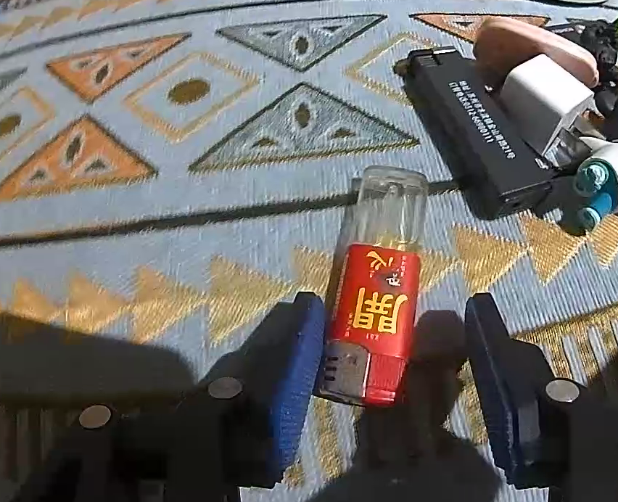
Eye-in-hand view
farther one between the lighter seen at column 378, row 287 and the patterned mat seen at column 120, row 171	the patterned mat
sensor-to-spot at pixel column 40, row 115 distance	17.8 centimetres
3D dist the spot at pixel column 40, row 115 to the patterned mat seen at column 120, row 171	6.7 centimetres
